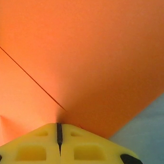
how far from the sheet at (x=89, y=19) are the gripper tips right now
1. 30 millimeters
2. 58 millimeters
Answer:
2. 58 millimeters
